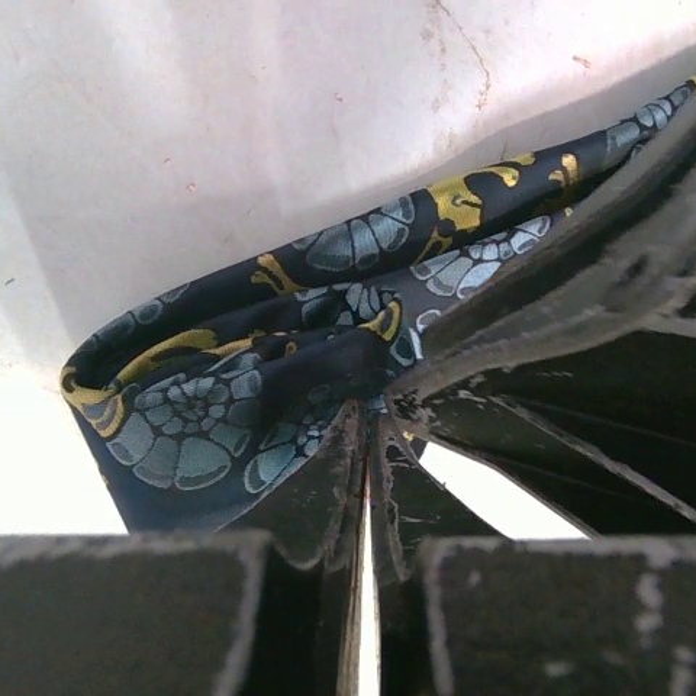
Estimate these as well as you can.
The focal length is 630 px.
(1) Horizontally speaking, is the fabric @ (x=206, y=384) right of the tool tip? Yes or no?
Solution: no
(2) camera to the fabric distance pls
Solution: 0.136 meters
